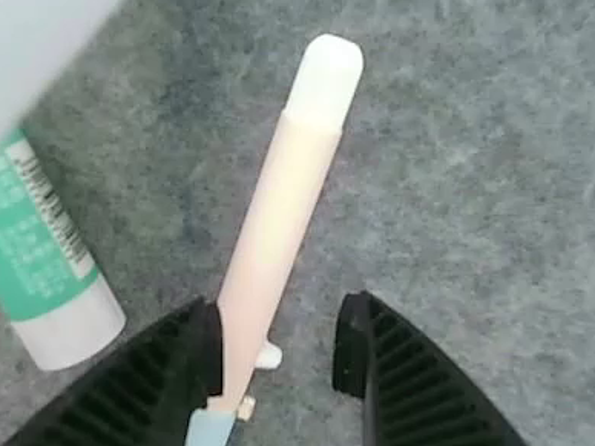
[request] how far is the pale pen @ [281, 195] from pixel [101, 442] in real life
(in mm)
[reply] Estimated: 58 millimetres.
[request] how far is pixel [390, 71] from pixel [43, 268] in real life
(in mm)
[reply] Estimated: 76 millimetres.
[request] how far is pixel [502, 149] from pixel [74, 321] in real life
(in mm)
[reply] Estimated: 91 millimetres.
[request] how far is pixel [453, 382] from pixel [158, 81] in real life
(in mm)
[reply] Estimated: 76 millimetres.
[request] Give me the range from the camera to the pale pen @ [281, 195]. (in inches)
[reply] Depth: 5.3 inches.
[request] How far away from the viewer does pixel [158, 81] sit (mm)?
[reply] 132 millimetres.
